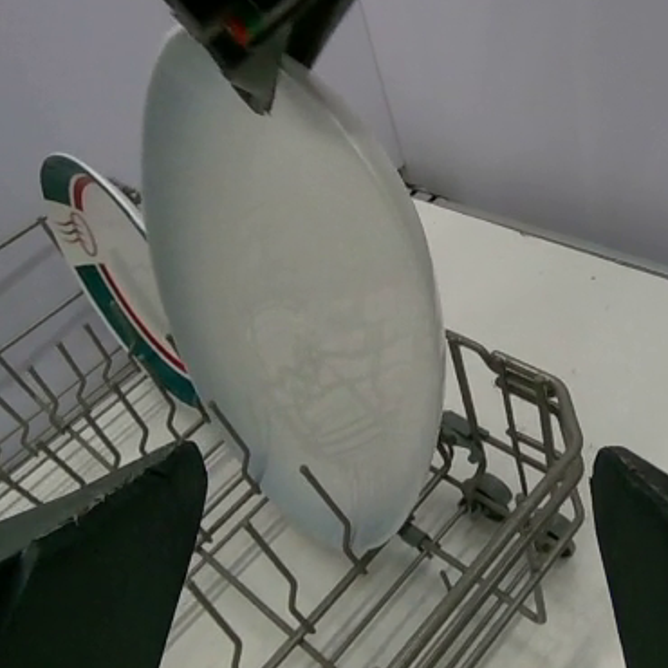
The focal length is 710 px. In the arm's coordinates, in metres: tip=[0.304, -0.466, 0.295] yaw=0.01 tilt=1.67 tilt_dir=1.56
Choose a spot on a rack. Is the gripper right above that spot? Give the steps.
Rack: at (315, 663)
Going straight down, the gripper lands: below the picture
Gap right in the picture ~ -0.116 m
Gap up in the picture ~ 0.084 m
Picture right, in the arm's axes = (cos(yaw), sin(yaw)) = (cos(0.01), sin(0.01)) = (1.000, 0.010)
Picture up, in the arm's axes = (-sin(yaw), cos(yaw)) = (-0.010, 1.000)
Move = gap right * picture right + gap up * picture up = -0.116 * (1.000, 0.010) + 0.084 * (-0.010, 1.000) = (-0.117, 0.083) m
Goal = tip + move = (0.304, -0.466) + (-0.117, 0.083) = (0.187, -0.383) m
Length of the move = sqrt((-0.117)**2 + 0.083**2) = 0.143 m
Lined up (within 0.02 m)? 0.143 >= 0.02, so no
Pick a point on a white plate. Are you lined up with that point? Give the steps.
White plate: at (94, 224)
Going straight down, the gripper lands: below the picture
Gap right in the picture ~ -0.249 m
Gap up in the picture ~ 0.329 m
Picture right, in the arm's axes = (cos(yaw), sin(yaw)) = (cos(0.01), sin(0.01)) = (1.000, 0.010)
Picture up, in the arm's axes = (-sin(yaw), cos(yaw)) = (-0.010, 1.000)
Move = gap right * picture right + gap up * picture up = -0.249 * (1.000, 0.010) + 0.329 * (-0.010, 1.000) = (-0.252, 0.327) m
Goal = tip + move = (0.304, -0.466) + (-0.252, 0.327) = (0.052, -0.139) m
Length of the move = sqrt((-0.252)**2 + 0.327**2) = 0.413 m
Lined up (within 0.02 m)? 0.413 >= 0.02, so no
